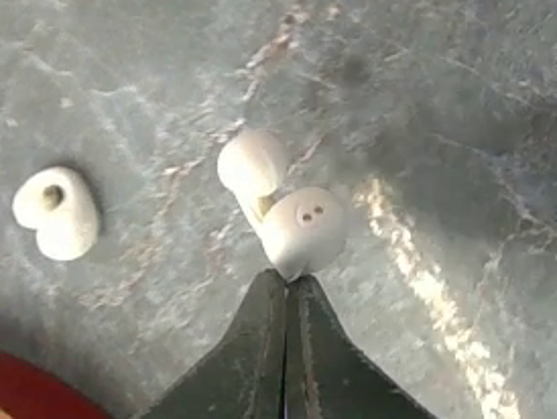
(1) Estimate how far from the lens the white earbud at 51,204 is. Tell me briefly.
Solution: The range from the camera to the white earbud at 51,204 is 9 in.
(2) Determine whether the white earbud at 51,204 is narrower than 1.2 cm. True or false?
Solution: false
